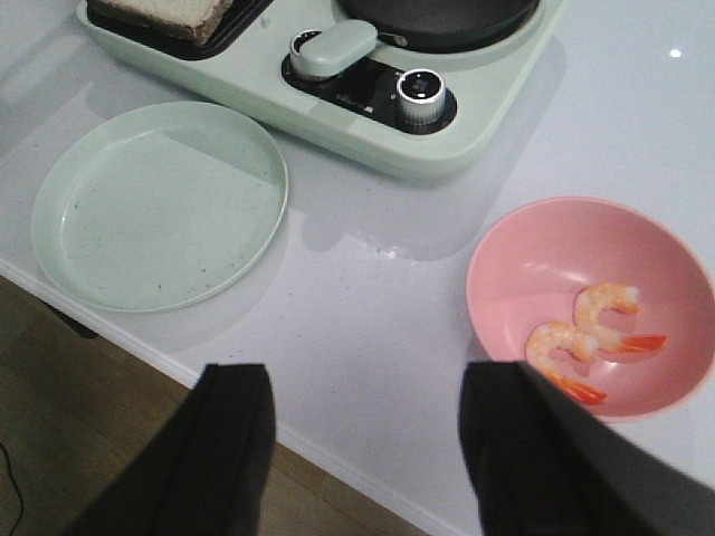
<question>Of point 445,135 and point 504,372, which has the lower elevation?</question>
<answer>Point 445,135.</answer>
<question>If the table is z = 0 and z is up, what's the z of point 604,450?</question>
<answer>10.2 in.</answer>
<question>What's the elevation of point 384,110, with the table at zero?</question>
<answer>2.4 in.</answer>
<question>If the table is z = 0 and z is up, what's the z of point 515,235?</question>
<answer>1.9 in.</answer>
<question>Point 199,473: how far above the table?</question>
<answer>10.2 in.</answer>
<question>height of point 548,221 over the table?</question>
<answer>1.9 in.</answer>
